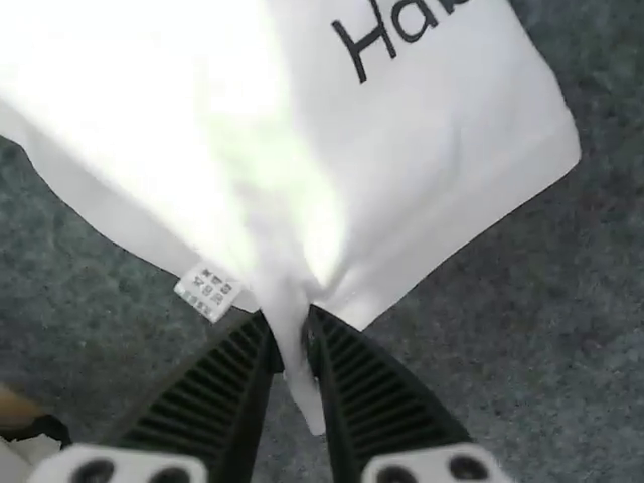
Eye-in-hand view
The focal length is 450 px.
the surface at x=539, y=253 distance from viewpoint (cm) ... 19.0
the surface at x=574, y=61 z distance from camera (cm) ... 16.2
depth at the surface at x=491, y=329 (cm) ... 20.3
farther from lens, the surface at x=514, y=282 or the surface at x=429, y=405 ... surface at x=514, y=282
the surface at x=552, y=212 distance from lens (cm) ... 18.3
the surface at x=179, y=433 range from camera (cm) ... 8.3
